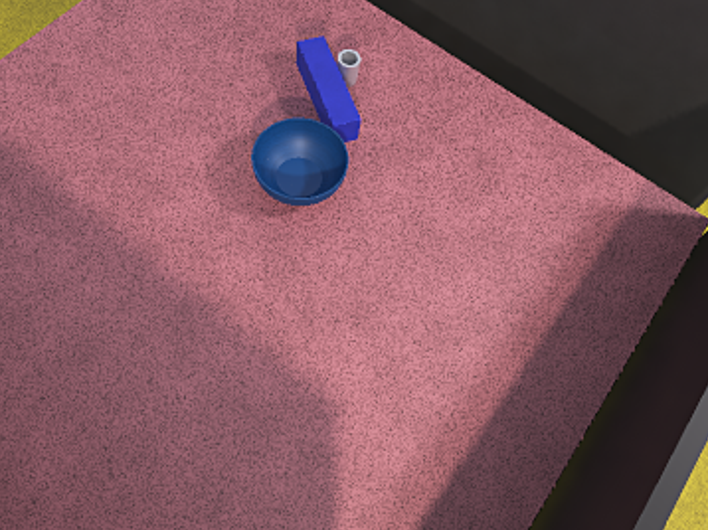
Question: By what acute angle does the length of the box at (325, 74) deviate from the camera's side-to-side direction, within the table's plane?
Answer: roughly 69 deg

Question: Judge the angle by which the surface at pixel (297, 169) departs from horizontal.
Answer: roughly 1 deg

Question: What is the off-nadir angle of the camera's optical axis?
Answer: roughly 25 deg

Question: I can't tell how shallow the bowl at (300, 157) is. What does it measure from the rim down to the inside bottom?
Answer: roughly 5 cm

